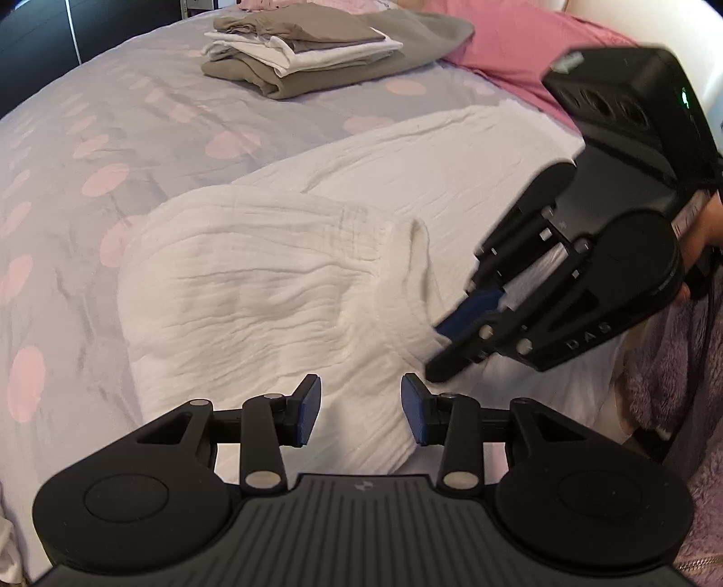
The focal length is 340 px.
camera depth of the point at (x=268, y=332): 20 cm
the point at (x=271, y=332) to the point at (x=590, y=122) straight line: 21 cm
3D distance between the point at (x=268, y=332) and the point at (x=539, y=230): 17 cm
